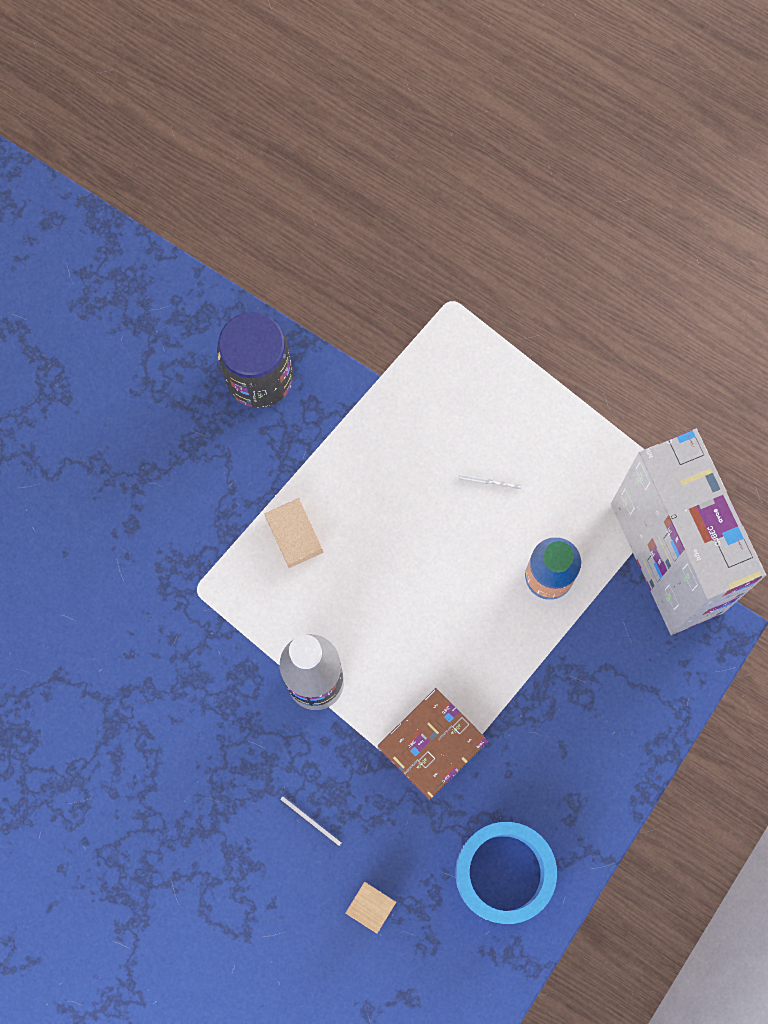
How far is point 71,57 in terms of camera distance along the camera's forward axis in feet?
8.813

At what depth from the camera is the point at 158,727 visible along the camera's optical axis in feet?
5.908

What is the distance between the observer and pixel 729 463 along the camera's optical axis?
8.307ft

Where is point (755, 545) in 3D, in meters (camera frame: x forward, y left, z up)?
(2.504, -0.548, -0.049)

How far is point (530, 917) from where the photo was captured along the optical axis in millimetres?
1708

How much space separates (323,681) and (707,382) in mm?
1117

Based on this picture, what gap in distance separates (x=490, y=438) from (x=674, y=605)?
0.282m

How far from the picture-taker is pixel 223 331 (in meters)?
1.776

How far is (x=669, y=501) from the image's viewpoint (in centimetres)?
162.7

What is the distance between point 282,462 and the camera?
1.865 m

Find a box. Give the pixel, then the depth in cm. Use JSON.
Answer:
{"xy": [685, 532], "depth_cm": 162.1}

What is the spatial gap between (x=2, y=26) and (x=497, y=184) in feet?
2.716

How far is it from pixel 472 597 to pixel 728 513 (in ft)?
1.065

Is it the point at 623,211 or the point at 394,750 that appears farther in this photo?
the point at 623,211

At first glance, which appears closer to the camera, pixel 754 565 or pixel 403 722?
pixel 754 565

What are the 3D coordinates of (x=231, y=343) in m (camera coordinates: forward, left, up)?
(1.773, 0.159, 0.176)

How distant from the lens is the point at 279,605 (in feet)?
6.002

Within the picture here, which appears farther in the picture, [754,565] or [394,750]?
[394,750]
